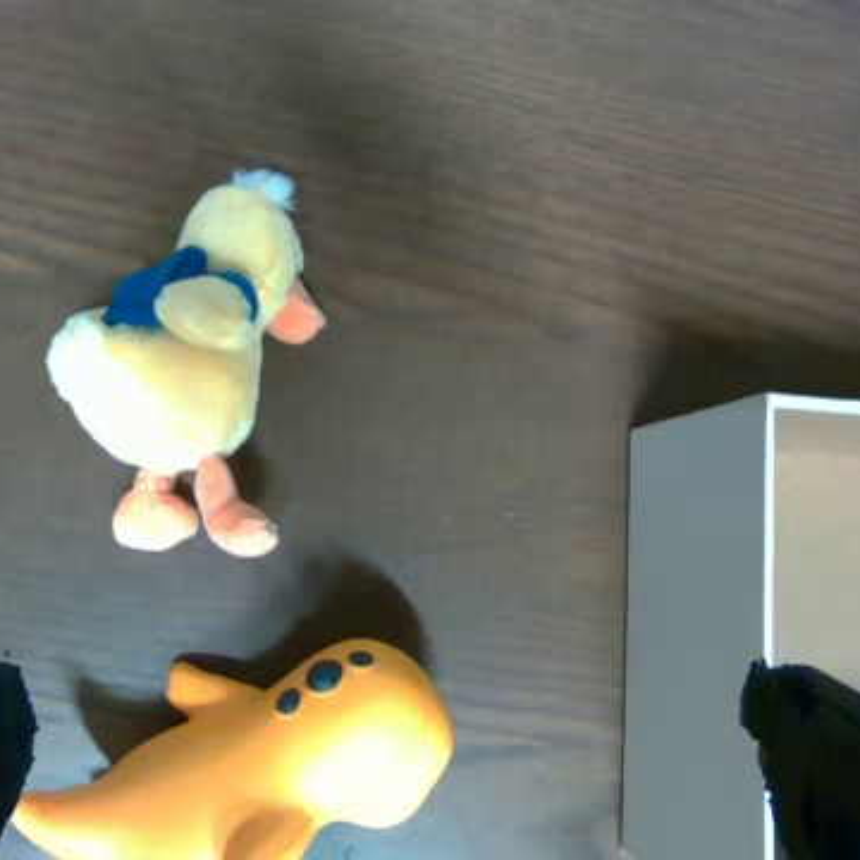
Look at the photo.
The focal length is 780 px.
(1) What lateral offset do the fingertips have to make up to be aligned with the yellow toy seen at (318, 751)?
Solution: left: 2.2 cm
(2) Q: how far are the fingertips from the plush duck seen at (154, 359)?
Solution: 19.9 cm
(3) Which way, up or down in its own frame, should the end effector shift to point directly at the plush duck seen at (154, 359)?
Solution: down
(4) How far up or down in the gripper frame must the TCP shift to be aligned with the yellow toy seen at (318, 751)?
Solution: down: 14.0 cm
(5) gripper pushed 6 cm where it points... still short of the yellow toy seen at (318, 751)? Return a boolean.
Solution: true
